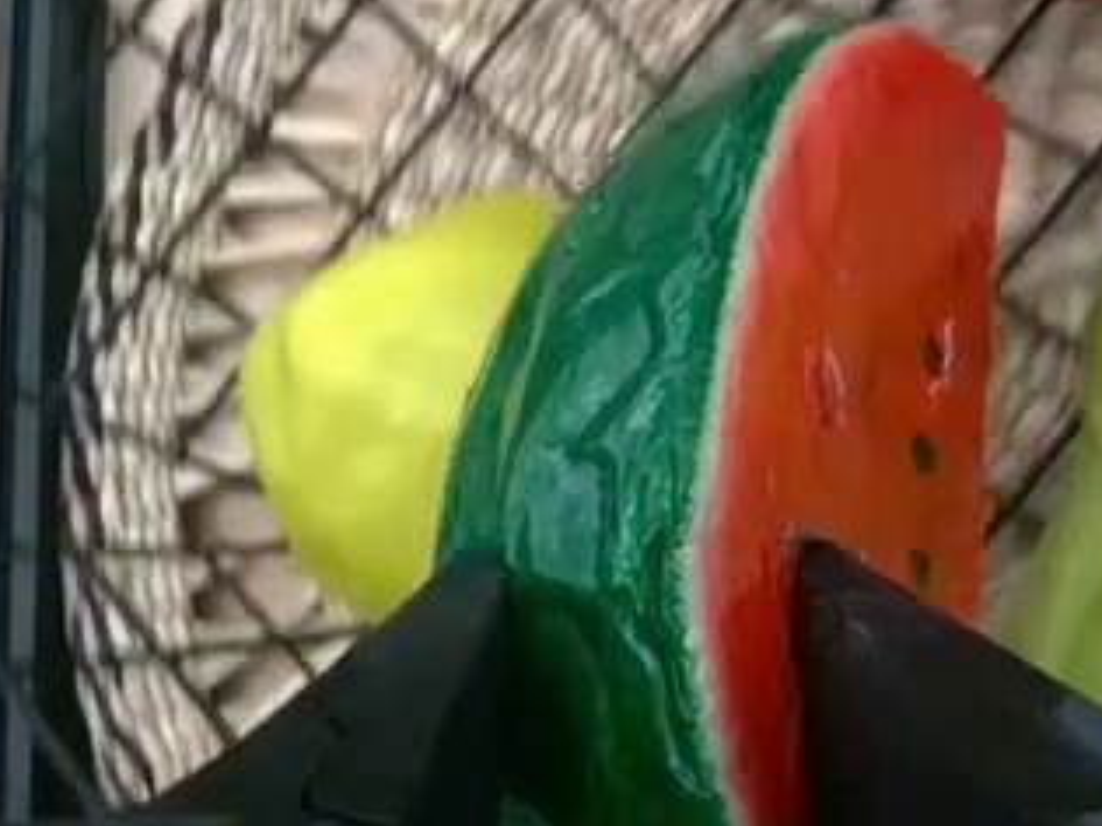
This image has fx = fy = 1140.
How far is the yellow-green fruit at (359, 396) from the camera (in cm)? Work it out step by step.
Physical size: about 5.6 cm
Edge pixels: (301, 561), (425, 215)
Size in the image = sqrt((425 - 301)^2 + (561 - 215)^2) = 368 px
Depth = focal length * physical size / size in the image = 1140 * 5.6 / 368 = 17.3 cm
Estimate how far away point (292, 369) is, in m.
0.167
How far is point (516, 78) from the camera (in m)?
0.254
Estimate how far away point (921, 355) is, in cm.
12.9
